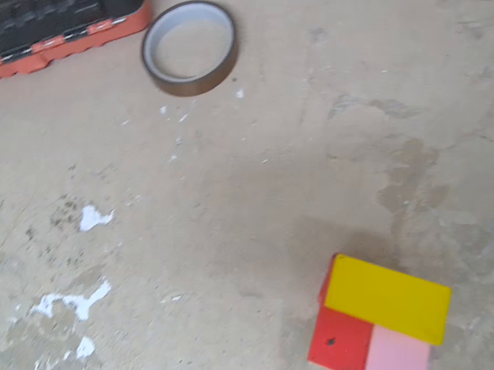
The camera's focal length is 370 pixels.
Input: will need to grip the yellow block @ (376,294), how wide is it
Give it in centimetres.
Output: 2.8 cm
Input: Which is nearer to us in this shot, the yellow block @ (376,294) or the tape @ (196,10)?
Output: the yellow block
